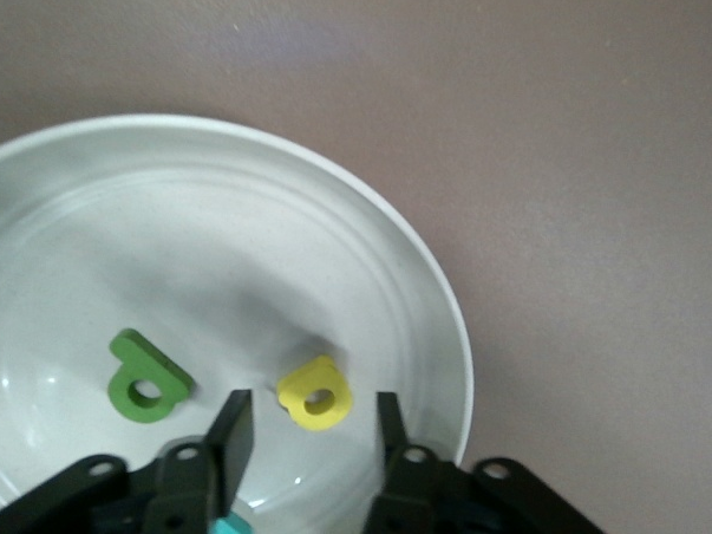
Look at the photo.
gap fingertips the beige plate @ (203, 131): 10.4 cm
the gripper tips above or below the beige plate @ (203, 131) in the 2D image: below
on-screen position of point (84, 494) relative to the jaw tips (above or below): below
